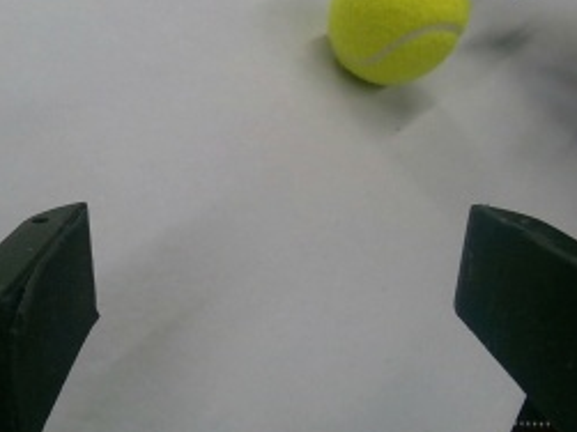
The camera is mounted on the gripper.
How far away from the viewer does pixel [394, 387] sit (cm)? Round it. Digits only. 18
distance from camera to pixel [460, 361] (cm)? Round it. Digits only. 20
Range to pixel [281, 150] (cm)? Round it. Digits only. 22
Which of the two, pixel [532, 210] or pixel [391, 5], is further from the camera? pixel [532, 210]
